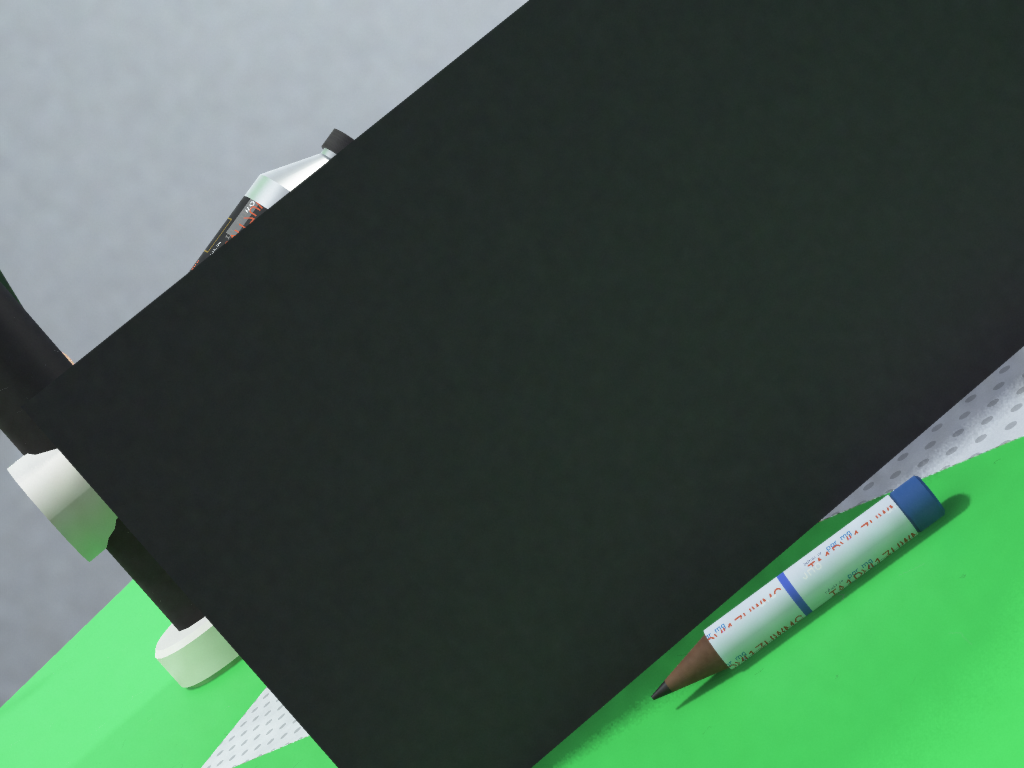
Relative to the camera, is pixel (158, 91) farther off than the marker at (808, 583)? Answer in JSON.
Answer:
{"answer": true}
Relative to the camera, is pixel (262, 696) farther off than pixel (883, 305)? Answer in JSON.
Answer:
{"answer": true}
Find the distance between pixel (354, 337) and the camera. Give it in centimeters. Answer in JSON.
Answer:
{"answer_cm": 55.3}
Can you tell if pixel (441, 194) is more than 80 cm away from the camera? Answer in JSON.
Answer:
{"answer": false}
How far is pixel (853, 237) from where the picture was taken in centimeters? Answer in JSON.
Answer:
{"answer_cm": 58.4}
Please report the distance between the lens and pixel (680, 593). Give it in centimeters. Answer in JSON.
Answer:
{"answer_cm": 58.3}
